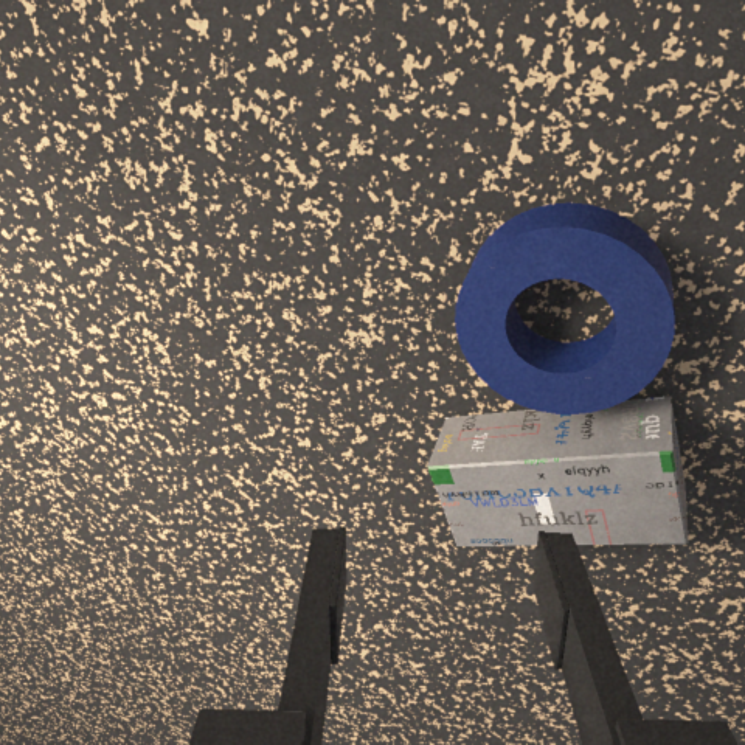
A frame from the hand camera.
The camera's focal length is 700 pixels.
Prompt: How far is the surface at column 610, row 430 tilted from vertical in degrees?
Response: 0

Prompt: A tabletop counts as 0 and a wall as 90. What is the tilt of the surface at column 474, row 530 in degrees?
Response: 0

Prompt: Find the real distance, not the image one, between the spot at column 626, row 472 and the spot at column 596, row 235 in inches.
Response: 3

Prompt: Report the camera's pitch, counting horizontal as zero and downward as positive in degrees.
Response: 52

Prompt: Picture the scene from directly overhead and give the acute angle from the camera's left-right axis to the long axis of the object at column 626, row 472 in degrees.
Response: 20

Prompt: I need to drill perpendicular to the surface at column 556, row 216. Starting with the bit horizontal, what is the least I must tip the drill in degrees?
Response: 0

